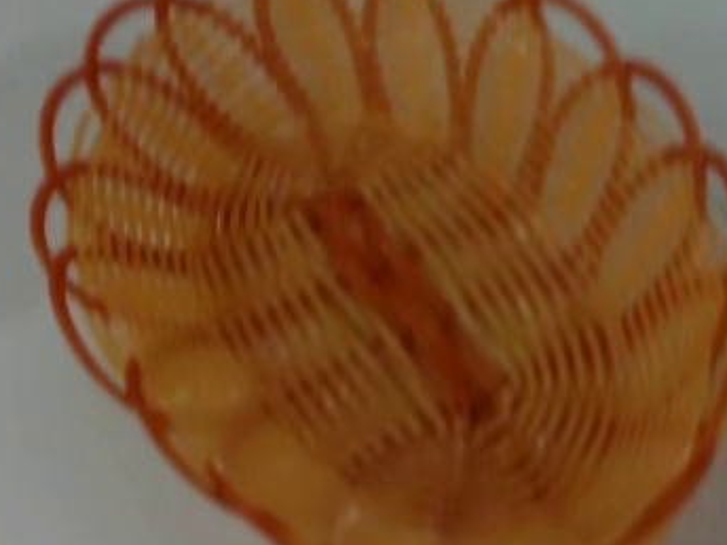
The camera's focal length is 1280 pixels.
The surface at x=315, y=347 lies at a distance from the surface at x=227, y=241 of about 36 millimeters.
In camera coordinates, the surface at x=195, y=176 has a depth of 317 millimeters.
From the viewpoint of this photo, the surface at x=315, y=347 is 296 millimeters away.
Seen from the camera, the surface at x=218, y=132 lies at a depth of 321 millimeters.
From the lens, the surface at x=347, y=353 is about 295 millimeters away.
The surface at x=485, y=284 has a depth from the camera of 296 millimeters.
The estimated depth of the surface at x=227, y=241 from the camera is 311 millimeters.
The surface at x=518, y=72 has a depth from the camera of 319 millimeters.
